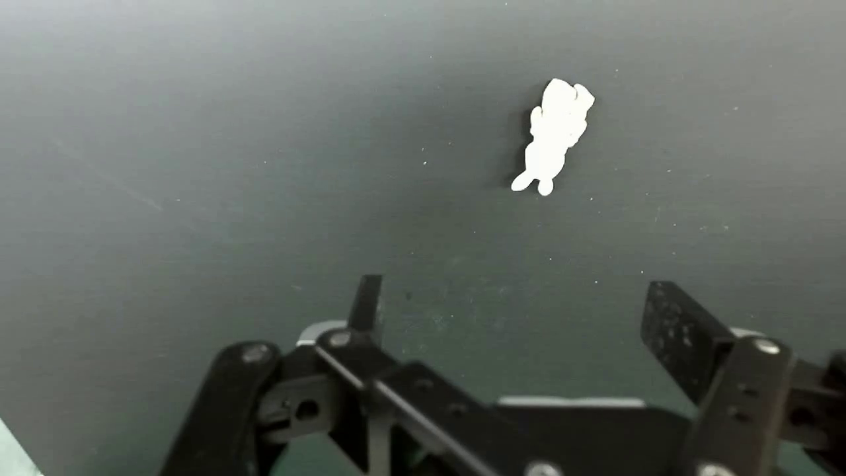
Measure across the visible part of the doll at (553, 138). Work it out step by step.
Actual size: about 9.3 cm
Edges: (538, 191), (569, 84)
Size in pixels = sqrt((569 - 538)^2 + (191 - 84)^2) = 111 px
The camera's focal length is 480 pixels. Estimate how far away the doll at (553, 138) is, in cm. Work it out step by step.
Depth = focal length * actual size / size in pixels = 480 * 9.3 / 111 = 40.2 cm
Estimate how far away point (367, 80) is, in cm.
40.4
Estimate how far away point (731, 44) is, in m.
0.384
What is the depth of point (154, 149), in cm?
43.8
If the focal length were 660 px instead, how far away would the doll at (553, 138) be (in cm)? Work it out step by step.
Depth = focal length * actual size / size in pixels = 660 * 9.3 / 111 = 55.3 cm
